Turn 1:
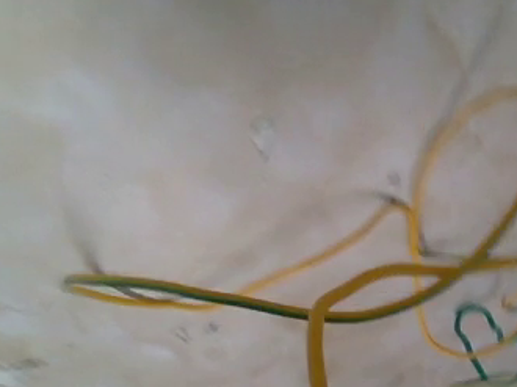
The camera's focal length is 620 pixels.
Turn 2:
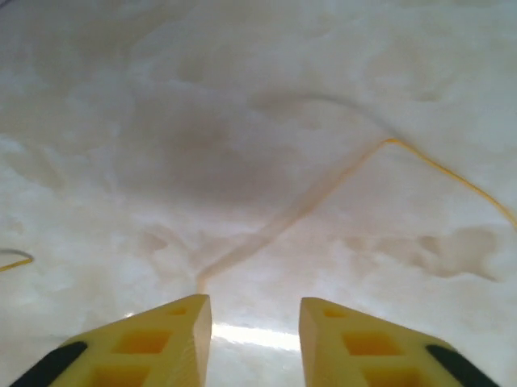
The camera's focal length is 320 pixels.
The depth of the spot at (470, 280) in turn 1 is 0.249 meters.
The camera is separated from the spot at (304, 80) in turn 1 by 0.132 meters.
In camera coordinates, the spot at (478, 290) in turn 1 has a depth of 0.261 meters.
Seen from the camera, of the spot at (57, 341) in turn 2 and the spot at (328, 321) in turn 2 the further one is the spot at (57, 341) in turn 2.
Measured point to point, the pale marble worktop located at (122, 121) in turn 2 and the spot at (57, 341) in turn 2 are 0.114 meters apart.
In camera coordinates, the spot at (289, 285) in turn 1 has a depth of 0.194 meters.
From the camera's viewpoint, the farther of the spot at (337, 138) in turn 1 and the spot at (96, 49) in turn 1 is the spot at (337, 138) in turn 1.
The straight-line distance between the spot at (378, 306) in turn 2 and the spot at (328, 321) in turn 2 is 0.096 meters.
